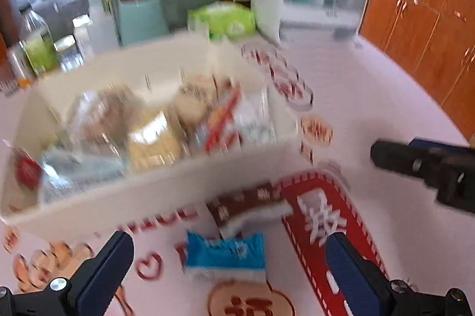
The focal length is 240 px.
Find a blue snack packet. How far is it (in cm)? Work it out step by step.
Pixel: (218, 260)
Opposite edges: (186, 255), (264, 257)
Span in the image = sqrt((264 - 186)**2 + (257 - 255)**2) = 78 px
Actual span ~ 7.2 cm
Distance = focal length * actual span / span in the image = 240 * 7.2 / 78 = 22.2 cm
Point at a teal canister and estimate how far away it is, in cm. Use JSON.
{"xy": [141, 19], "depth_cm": 40.2}
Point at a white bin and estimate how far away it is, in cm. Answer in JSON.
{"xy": [163, 62], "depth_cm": 34.6}
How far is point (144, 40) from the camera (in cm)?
44.1
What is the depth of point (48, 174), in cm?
21.7
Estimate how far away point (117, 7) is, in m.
0.388
